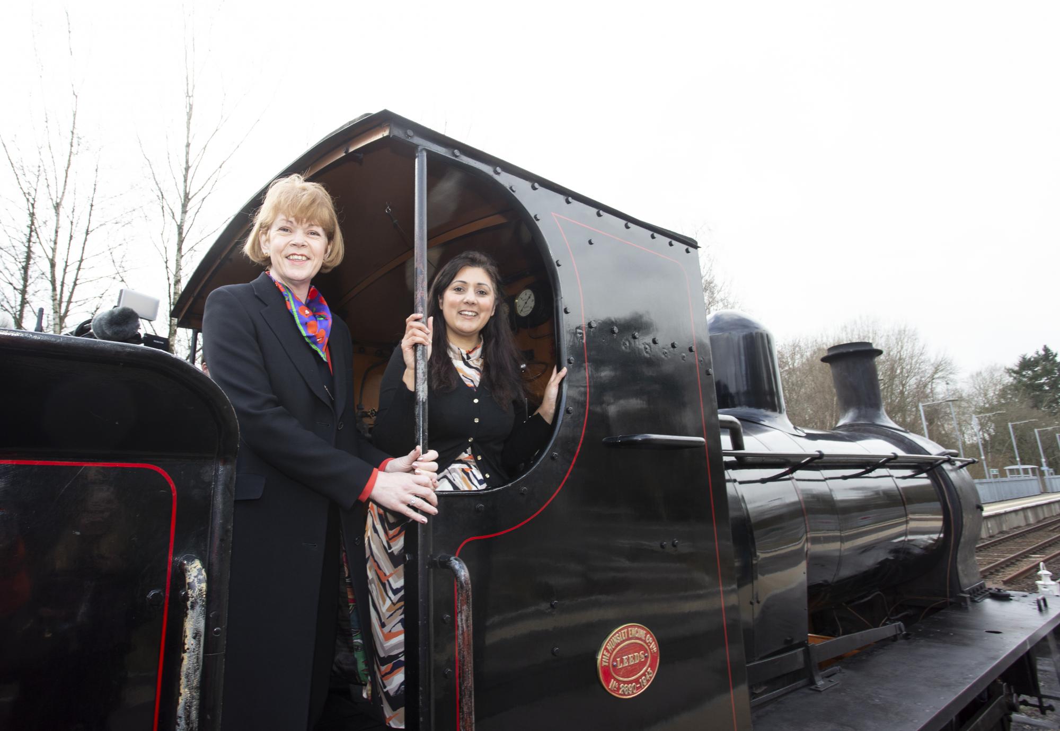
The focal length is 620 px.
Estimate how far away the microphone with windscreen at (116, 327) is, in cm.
139.1
